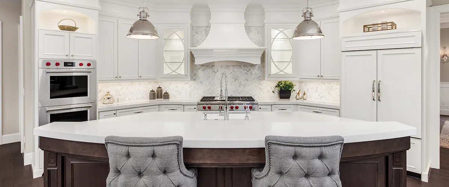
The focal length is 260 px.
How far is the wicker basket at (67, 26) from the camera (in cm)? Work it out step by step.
Endpoints: (57, 25), (78, 27)
Actual size ≈ 31.1 cm
Size in pixels = sqrt((78 - 57)^2 + (27 - 25)^2) = 21 px
Depth = focal length * actual size / size in pixels = 260 * 31.1 / 21 = 385.0 cm
